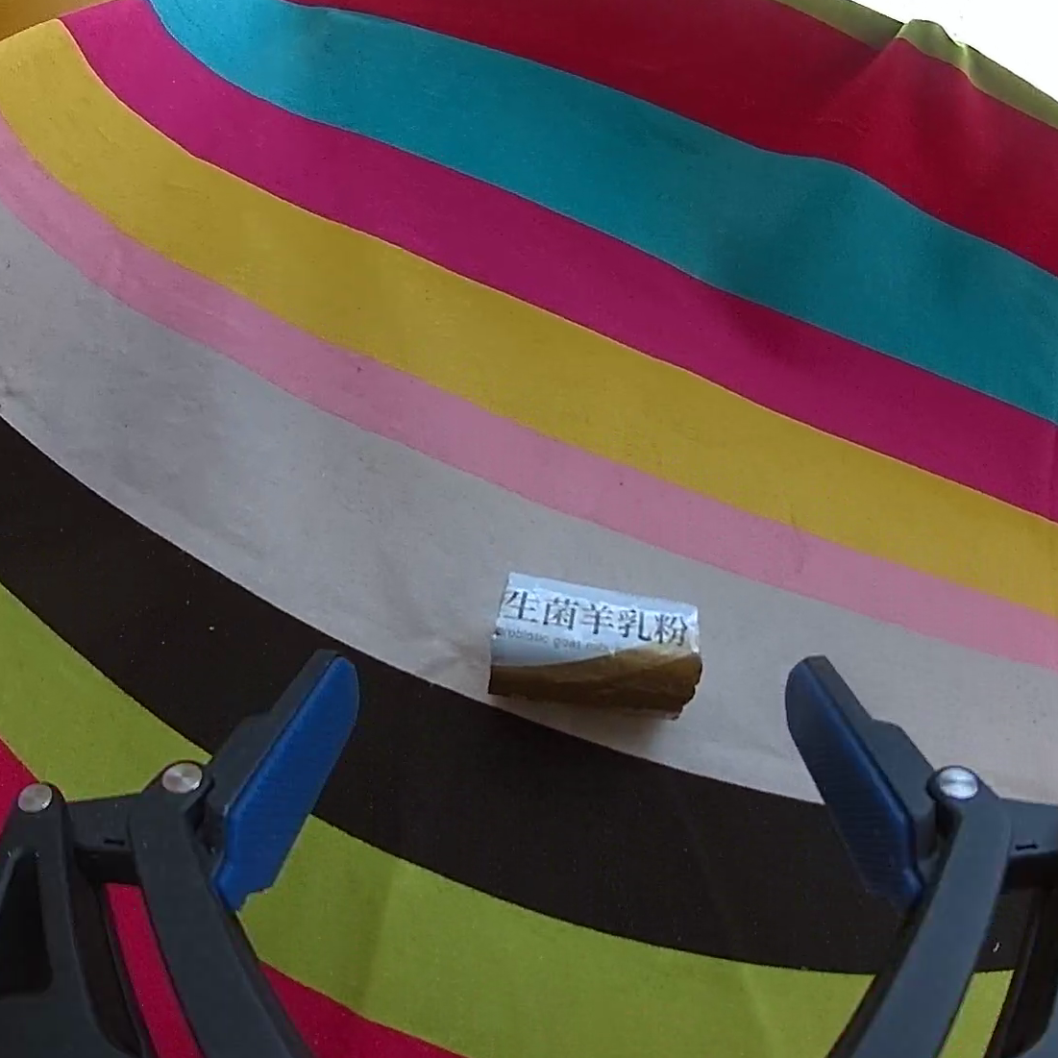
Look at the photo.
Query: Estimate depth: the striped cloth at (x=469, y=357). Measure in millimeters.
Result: Estimated at 190 millimeters.
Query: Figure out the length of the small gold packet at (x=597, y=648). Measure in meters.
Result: 0.044 meters or so.
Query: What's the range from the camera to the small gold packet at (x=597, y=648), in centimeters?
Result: The small gold packet at (x=597, y=648) sits about 11.9 centimeters away.
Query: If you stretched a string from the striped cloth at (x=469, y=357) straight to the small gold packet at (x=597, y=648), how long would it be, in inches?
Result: About 4.4 inches apart.
